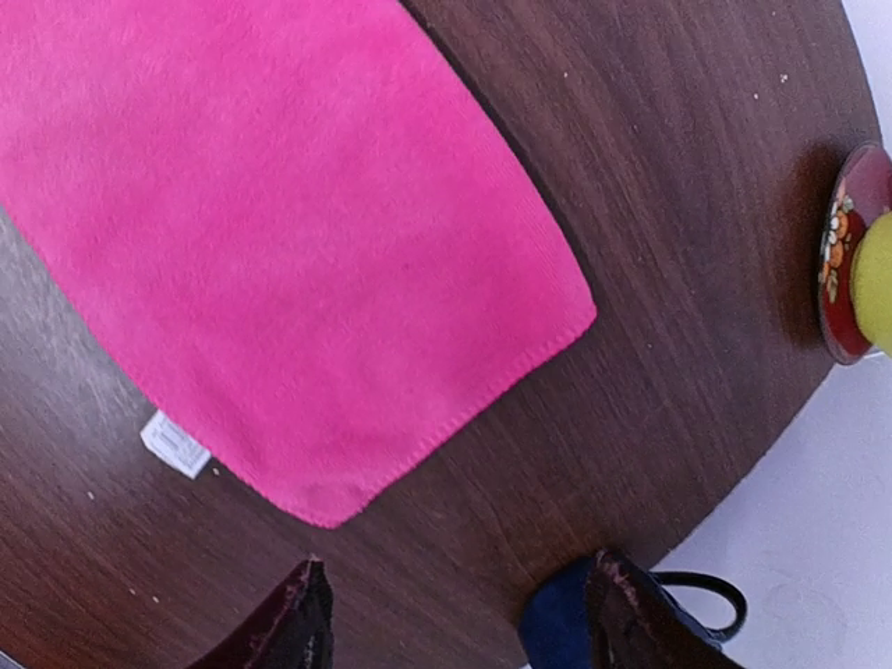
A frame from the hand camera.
Would 120 mm of travel straight ahead put the fingertips further forward than the small white label at (174,442)?
(A) Yes
(B) No
-> A
Is the red dish at (843,252) offset to the left relative to the end effector?
(A) No
(B) Yes
-> A
When the small white label at (174,442) is moved to the red dish at (843,252), does it go right or left in the photo?
(A) right
(B) left
-> A
Which vertical image direction should the gripper follow to keep its distance from the red dish at (843,252)?
(A) down
(B) up
-> A
